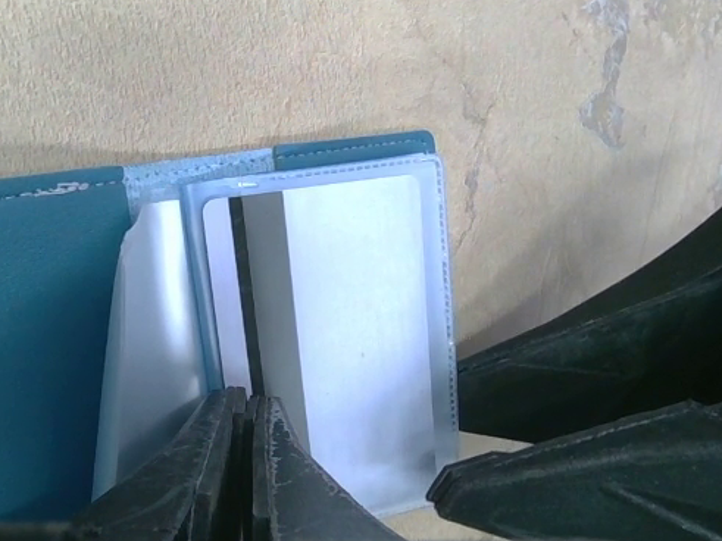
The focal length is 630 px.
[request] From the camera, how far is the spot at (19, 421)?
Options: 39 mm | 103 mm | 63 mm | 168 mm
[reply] 103 mm
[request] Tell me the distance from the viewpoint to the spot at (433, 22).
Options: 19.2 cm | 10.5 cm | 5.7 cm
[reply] 19.2 cm
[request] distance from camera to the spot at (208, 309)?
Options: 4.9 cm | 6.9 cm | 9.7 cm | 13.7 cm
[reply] 13.7 cm
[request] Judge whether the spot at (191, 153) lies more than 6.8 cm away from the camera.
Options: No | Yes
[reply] Yes
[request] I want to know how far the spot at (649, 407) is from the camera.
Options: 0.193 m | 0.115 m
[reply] 0.193 m
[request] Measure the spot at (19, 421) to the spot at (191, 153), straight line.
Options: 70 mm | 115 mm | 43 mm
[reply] 70 mm
